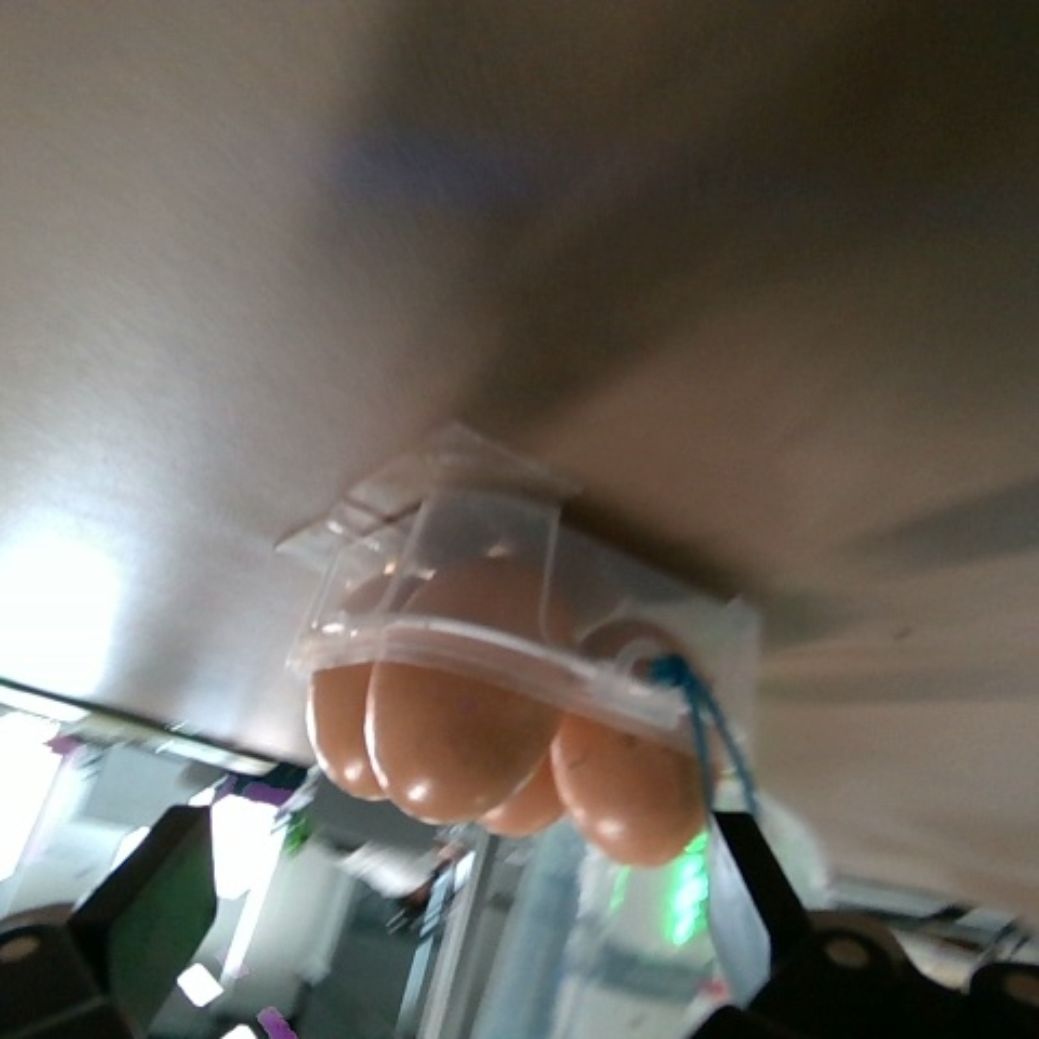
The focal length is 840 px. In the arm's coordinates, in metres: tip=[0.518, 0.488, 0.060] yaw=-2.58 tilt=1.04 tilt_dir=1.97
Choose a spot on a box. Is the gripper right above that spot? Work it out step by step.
Box: at (477, 628)
Where the gripper would land: (481, 783)
Offset right in the picture ≈ -0.008 m
Offset up in the picture ≈ 0.016 m
Picture right, in the arm's axes = (cos(yaw), sin(yaw)) = (cos(-2.58), sin(-2.58)) = (-0.846, -0.533)
Picture up, in the arm's axes = (-sin(yaw), cos(yaw)) = (0.533, -0.846)
Move = offset right · picture right + offset up · picture up = -0.008 · (-0.846, -0.533) + 0.016 · (0.533, -0.846) = (0.015, -0.009) m
Goal = tip + move = (0.518, 0.488) + (0.015, -0.009) = (0.533, 0.479) m
Length of the move = √(0.015² + (-0.009)²) = 0.017 m
Lined up (within 0.02 m)? 0.017 < 0.02, so yes
